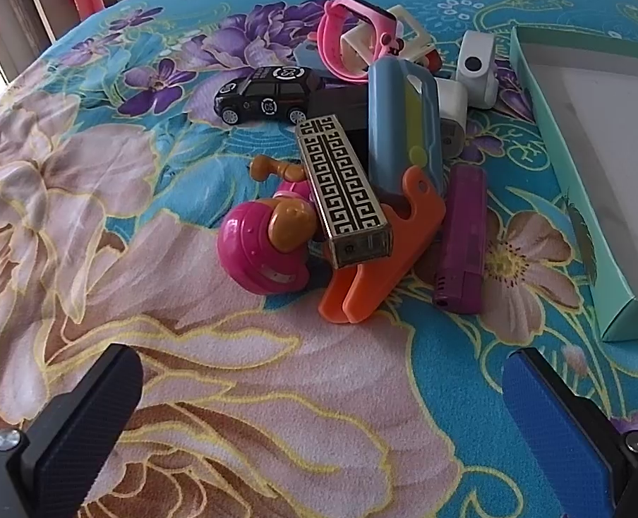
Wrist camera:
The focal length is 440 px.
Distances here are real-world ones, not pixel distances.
Q: distance between point (190, 419) and point (476, 267)? Answer: 0.130 meters.
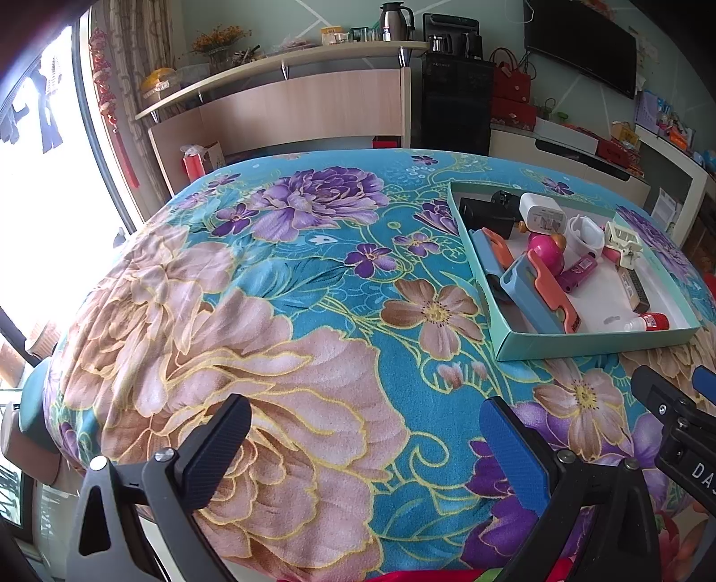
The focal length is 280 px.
Q: distance between point (453, 207) and point (381, 438)? Answer: 0.234 meters.
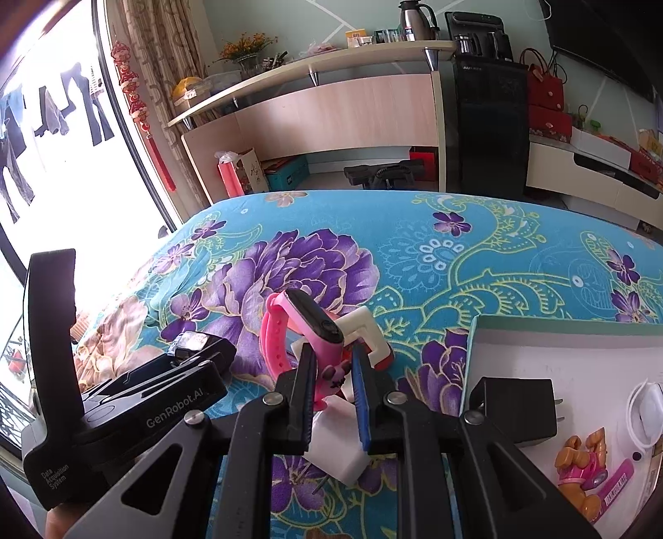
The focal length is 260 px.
Q: distance between point (406, 202) and point (440, 407)? Answer: 0.252 meters.
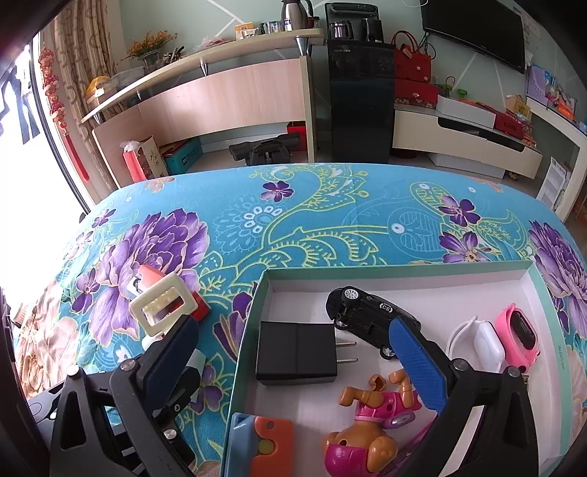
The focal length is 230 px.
Q: distance between point (198, 345) and point (309, 104)? Answer: 0.869 meters.
